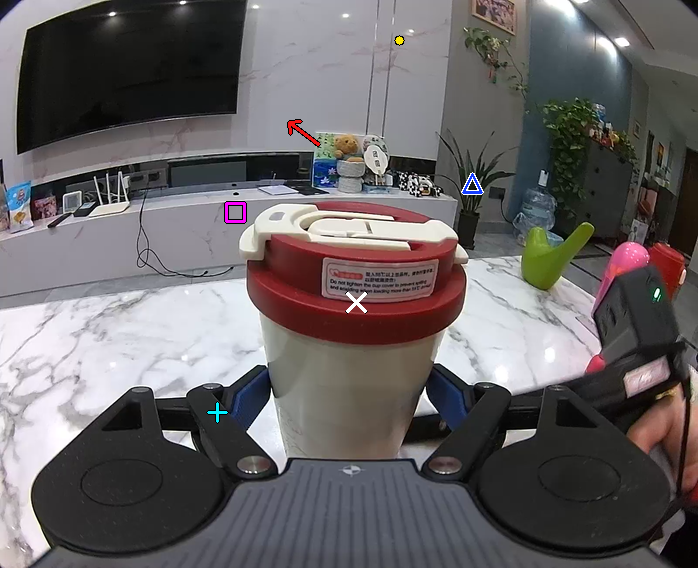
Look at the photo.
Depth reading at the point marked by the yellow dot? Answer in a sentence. The camera is separated from the point marked by the yellow dot by 4.8 feet.
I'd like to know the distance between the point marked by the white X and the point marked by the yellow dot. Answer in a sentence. Measured point to point, the point marked by the white X and the point marked by the yellow dot are 6.6 feet apart.
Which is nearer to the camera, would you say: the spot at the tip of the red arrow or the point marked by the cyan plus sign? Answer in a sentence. In the depth comparison of the spot at the tip of the red arrow and the point marked by the cyan plus sign, the closer one is the point marked by the cyan plus sign.
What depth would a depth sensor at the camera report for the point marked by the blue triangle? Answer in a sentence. The scene depth at the point marked by the blue triangle is 6.0 feet.
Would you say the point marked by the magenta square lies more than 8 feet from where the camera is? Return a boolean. false
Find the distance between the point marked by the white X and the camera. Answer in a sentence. The depth of the point marked by the white X is 0.3 feet.
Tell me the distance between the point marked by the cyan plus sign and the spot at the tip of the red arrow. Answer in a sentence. The distance from the point marked by the cyan plus sign to the spot at the tip of the red arrow is 5.7 feet.
